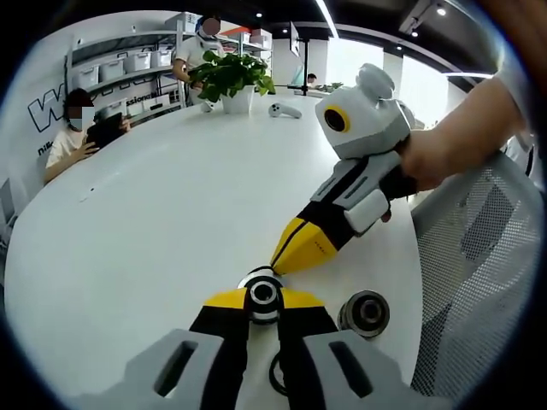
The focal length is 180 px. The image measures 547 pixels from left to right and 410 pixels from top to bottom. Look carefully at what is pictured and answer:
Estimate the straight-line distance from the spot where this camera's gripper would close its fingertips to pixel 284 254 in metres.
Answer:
0.031

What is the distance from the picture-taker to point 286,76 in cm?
376.5

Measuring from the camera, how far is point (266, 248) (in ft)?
0.584

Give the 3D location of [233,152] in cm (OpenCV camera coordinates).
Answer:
(-8.0, -11.7, 36.2)

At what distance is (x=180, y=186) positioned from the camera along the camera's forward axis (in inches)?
10.30

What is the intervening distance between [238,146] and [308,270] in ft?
1.049

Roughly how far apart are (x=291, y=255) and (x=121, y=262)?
0.622ft

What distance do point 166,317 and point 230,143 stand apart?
1.235 feet

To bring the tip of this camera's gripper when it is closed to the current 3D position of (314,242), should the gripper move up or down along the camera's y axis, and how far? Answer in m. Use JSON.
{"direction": "up", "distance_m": 0.035}

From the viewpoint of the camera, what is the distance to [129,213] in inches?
8.27

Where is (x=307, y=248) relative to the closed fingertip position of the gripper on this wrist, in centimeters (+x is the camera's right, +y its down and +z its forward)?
(2.2, -3.0, 0.9)

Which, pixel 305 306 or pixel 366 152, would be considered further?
pixel 366 152

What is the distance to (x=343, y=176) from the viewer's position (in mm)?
163

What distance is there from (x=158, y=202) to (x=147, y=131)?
0.622 metres

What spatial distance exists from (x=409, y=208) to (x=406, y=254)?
0.117 metres

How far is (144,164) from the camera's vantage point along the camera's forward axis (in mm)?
338

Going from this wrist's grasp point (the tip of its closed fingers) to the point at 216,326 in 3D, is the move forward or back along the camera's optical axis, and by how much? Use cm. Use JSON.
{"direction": "back", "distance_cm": 4.8}

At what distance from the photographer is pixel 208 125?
552 mm

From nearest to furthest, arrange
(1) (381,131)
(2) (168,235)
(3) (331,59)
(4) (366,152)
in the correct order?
1. (1) (381,131)
2. (4) (366,152)
3. (2) (168,235)
4. (3) (331,59)

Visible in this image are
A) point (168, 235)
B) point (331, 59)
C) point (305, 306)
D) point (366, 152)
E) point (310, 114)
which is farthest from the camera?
point (331, 59)

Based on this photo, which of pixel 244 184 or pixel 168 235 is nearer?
pixel 168 235

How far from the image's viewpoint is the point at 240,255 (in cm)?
17.1

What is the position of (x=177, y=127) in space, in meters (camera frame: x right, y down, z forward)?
(-0.361, -0.308, 0.575)

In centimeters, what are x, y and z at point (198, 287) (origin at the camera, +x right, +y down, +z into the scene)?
(-6.5, 7.1, 14.1)

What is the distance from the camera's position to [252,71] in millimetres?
558

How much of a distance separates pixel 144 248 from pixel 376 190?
0.768 ft

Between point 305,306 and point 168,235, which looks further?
point 168,235
